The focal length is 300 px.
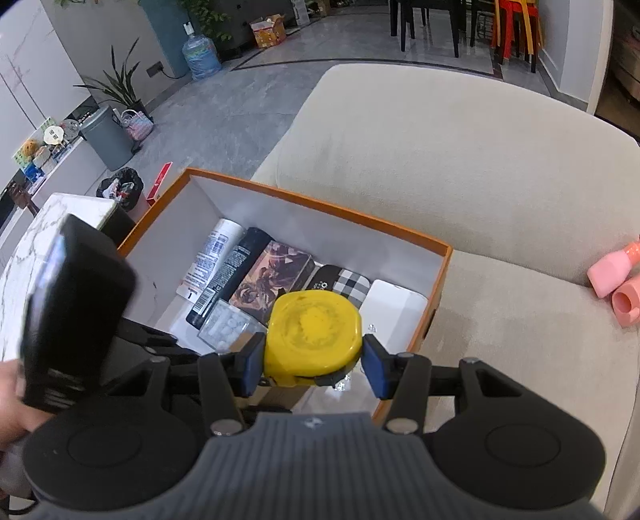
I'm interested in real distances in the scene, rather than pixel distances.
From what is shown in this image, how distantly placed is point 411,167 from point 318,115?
171mm

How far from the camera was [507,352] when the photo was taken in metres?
0.257

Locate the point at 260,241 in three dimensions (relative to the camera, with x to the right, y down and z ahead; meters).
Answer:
(-0.069, -0.033, 0.337)

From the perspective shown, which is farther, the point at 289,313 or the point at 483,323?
the point at 483,323

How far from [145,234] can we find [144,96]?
99.53 inches

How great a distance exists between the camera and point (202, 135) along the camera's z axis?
1.430 metres

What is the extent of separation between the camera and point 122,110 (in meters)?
1.628

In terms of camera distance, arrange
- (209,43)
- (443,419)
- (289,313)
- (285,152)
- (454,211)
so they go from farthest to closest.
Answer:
1. (209,43)
2. (285,152)
3. (454,211)
4. (443,419)
5. (289,313)

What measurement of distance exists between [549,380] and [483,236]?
0.188 meters

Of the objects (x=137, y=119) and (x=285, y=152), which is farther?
(x=137, y=119)

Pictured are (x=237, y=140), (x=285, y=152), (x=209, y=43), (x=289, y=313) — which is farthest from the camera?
(x=209, y=43)

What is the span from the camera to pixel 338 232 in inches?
10.24

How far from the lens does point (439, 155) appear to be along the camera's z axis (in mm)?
334

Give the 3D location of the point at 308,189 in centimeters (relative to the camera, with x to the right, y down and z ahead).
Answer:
(-1.7, -11.5, 41.4)

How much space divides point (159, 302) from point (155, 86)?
103.44 inches

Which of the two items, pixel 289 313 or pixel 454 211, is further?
pixel 454 211

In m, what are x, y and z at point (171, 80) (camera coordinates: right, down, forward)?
(-1.360, -1.727, 2.053)

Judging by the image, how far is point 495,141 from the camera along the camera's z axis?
0.303 meters

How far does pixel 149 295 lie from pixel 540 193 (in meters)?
0.498

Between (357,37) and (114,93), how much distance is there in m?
2.008

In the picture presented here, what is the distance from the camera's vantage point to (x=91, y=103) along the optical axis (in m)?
1.411

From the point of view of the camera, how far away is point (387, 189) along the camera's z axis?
36.5cm

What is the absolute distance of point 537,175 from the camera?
11.15 inches
